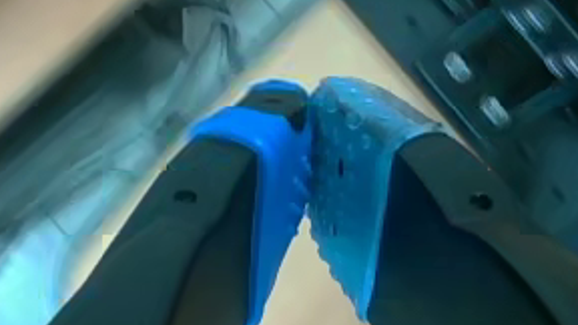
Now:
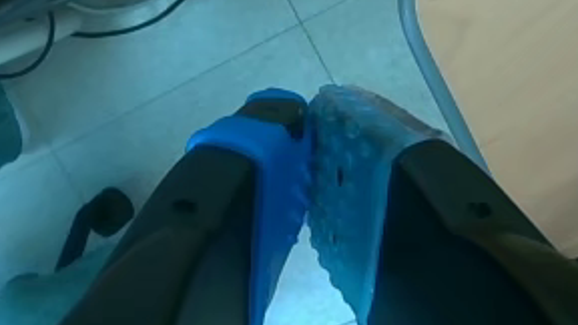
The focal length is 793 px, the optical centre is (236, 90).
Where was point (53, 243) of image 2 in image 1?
out of view
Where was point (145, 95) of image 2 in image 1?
out of view
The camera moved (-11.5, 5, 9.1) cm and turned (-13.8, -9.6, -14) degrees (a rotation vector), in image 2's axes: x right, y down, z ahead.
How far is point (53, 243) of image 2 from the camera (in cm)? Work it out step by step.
Same point in image 1: out of view, so can't triangulate
Depth ≈ 130.8 cm
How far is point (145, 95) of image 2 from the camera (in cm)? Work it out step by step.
Same point in image 1: out of view, so can't triangulate
Depth ≈ 120.3 cm
